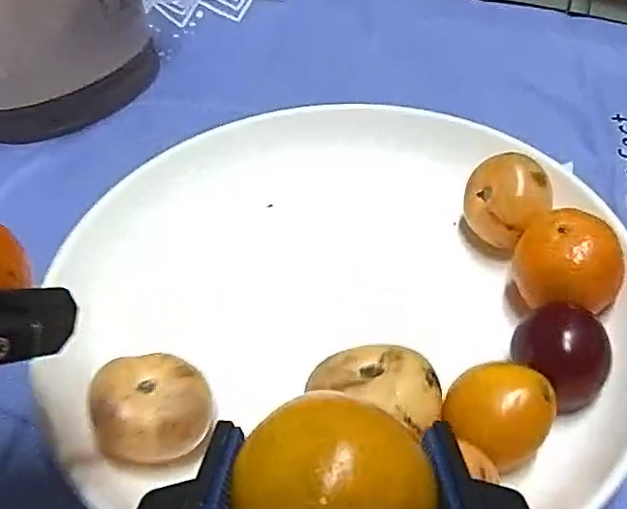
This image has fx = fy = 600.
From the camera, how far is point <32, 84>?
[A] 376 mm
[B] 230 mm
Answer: [A] 376 mm
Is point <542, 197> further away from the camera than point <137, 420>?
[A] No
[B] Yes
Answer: [B] Yes
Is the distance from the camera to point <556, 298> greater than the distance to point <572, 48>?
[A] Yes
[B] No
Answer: [B] No
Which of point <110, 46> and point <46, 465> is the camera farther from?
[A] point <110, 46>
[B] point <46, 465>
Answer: [A] point <110, 46>
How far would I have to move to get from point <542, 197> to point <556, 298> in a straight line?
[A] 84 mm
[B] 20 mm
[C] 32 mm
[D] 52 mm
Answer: [D] 52 mm
